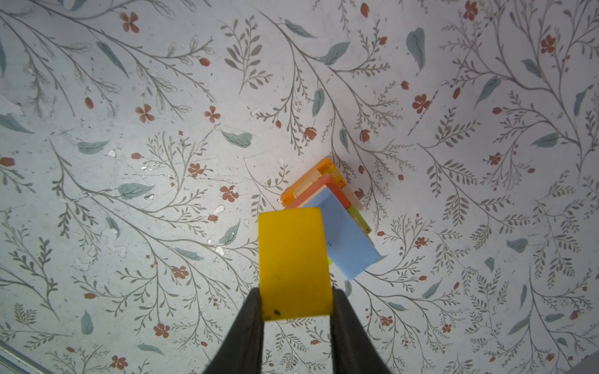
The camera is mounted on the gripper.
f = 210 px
The point at (104, 237) has a depth from the camera of 19.9 centimeters.
Comparing how far the point at (464, 329) and the point at (107, 351) are from the camera, the nearer is the point at (107, 351).
Measured from the camera, the point at (400, 296) is 25.8 centimeters away.
